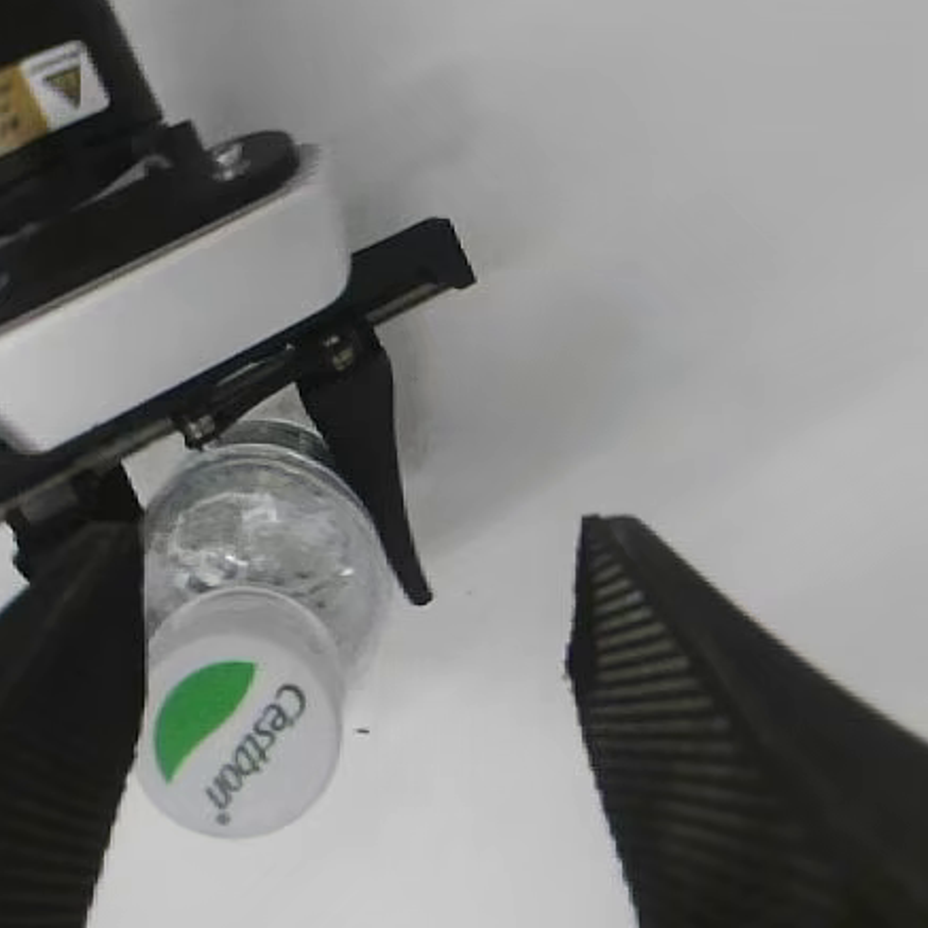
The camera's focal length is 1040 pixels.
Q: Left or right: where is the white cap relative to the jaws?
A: Left
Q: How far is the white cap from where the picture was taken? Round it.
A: About 15 centimeters
